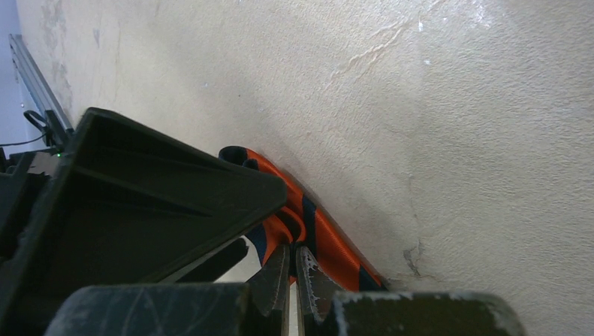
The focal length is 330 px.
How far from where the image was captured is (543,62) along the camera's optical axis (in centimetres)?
8.8

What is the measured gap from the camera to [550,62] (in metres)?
0.087

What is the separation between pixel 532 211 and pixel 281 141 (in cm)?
10.9

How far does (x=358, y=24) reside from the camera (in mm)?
124

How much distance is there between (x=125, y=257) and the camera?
0.339 ft

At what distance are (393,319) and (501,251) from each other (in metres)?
0.096

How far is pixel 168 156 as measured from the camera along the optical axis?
0.124 meters

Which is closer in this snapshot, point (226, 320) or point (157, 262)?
point (226, 320)

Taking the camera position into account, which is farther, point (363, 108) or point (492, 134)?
point (363, 108)

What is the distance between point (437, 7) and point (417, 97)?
2.9cm

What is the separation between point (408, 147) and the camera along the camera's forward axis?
4.76 inches

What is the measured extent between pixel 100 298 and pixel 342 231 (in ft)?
0.418

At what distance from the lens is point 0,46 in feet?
1.900

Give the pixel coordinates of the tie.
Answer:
[327,243]

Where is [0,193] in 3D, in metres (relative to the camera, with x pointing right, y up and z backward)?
(-0.095, -0.008, -0.104)

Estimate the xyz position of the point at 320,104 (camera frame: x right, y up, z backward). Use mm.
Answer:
(10, 28, -145)

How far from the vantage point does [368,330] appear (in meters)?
0.031

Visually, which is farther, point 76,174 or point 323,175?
point 323,175
